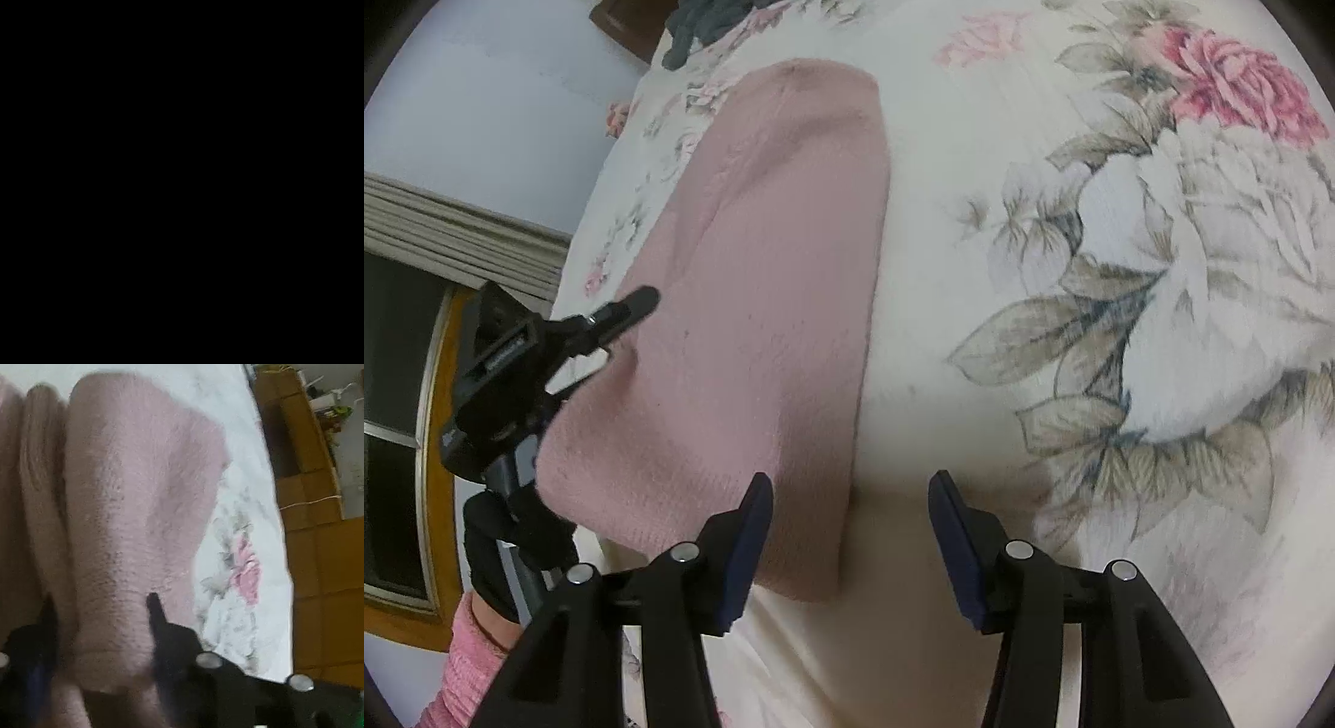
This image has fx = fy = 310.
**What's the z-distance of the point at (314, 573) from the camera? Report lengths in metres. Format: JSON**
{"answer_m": 1.62}

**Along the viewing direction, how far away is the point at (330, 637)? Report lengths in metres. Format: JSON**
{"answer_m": 1.50}

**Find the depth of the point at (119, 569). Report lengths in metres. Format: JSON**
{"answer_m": 0.11}

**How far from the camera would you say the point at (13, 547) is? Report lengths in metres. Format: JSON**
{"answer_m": 0.14}

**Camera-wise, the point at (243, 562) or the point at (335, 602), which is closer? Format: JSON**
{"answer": "point at (243, 562)"}

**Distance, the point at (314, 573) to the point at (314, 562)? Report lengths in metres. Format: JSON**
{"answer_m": 0.06}

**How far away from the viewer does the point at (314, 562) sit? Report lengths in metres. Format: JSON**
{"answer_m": 1.64}

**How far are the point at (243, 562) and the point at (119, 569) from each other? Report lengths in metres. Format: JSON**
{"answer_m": 0.35}

